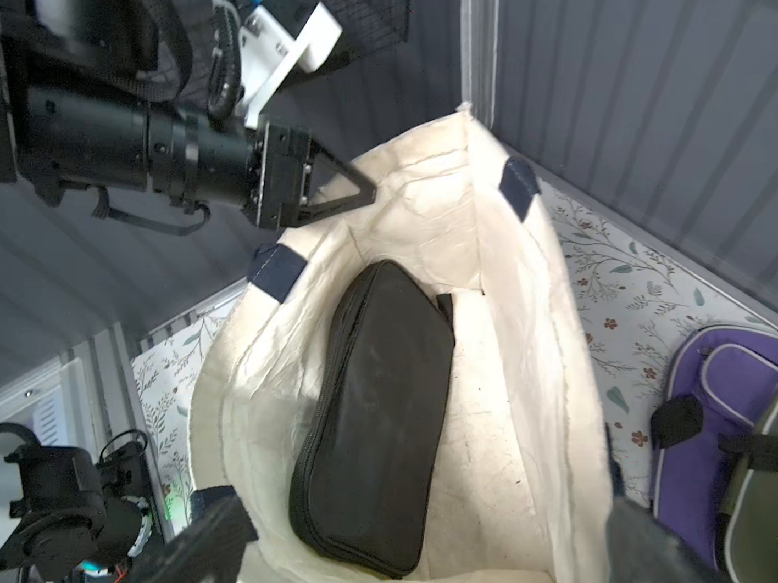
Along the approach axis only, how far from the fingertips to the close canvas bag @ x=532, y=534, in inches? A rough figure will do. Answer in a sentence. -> Only counting the approach direction, the close canvas bag @ x=532, y=534 is forward of the fingertip plane by 7 inches.
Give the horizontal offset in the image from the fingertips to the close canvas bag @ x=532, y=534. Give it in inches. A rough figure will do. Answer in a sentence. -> In the left-right direction, the close canvas bag @ x=532, y=534 is displaced from the claw by 4 inches right.
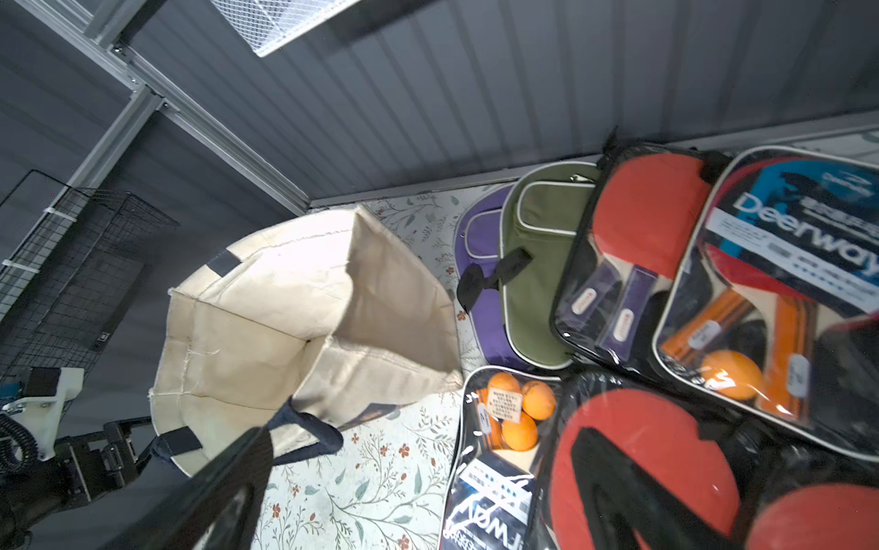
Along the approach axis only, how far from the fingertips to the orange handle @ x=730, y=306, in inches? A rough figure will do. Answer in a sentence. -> Only counting the approach direction, the orange handle @ x=730, y=306 is forward of the fingertip plane by 8 inches.
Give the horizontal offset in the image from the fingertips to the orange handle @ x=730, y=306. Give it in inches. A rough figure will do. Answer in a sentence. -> In the left-right direction, the orange handle @ x=730, y=306 is displaced from the claw by 12 inches right.
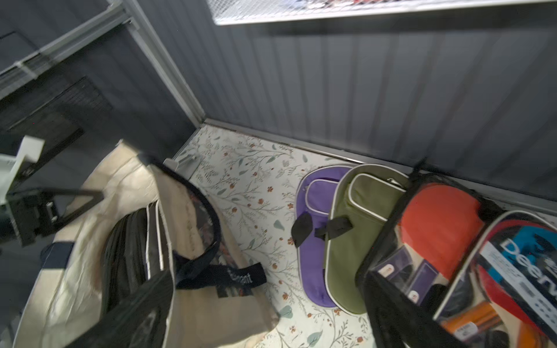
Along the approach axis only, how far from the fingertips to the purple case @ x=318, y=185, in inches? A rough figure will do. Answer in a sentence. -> Only counting the approach direction, the purple case @ x=318, y=185 is forward of the fingertip plane by 14 inches.
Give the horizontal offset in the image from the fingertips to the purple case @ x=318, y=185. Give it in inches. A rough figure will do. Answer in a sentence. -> In the left-right direction, the purple case @ x=318, y=185 is displaced from the claw by 4 inches right.
